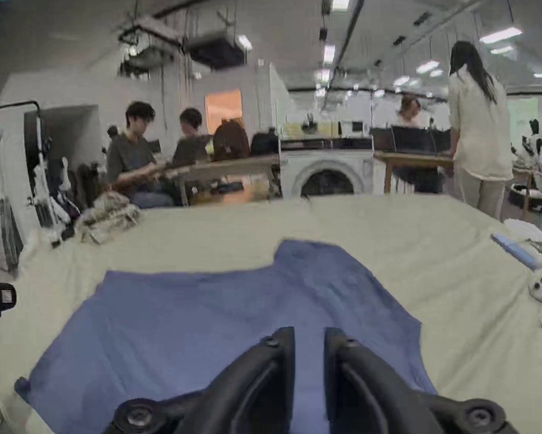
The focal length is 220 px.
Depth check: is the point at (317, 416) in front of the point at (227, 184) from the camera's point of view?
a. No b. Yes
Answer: b
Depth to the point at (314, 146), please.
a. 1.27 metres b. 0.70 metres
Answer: a
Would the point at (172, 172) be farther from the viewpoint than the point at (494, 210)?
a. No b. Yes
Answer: b
